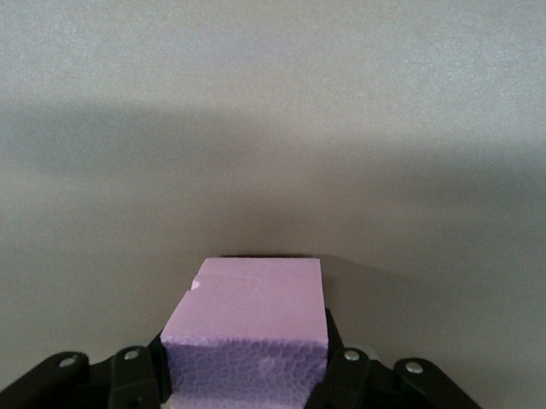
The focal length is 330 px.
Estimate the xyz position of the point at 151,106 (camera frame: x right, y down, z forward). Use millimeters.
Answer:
(-59, -48, 155)

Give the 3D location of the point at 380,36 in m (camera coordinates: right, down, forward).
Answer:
(0.046, -0.075, 0.142)

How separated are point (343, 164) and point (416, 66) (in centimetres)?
5.3

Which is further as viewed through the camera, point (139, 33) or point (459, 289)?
point (459, 289)

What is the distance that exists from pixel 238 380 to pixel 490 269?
0.142 metres

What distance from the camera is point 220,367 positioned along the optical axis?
0.374ft

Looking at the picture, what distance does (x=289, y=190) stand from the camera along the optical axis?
0.541 feet

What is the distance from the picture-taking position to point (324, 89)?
0.491ft

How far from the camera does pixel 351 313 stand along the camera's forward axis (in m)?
0.185

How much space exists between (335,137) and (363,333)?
0.113 meters

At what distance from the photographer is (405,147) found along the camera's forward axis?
15.6 cm

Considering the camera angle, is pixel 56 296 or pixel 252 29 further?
pixel 56 296

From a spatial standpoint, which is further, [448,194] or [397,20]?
[448,194]

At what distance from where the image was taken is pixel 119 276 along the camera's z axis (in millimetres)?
185

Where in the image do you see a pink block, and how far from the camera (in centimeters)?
(252, 327), 11.5 centimeters

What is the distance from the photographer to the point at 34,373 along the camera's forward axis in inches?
3.93

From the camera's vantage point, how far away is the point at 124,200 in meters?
0.171

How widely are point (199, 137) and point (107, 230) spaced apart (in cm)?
7.2
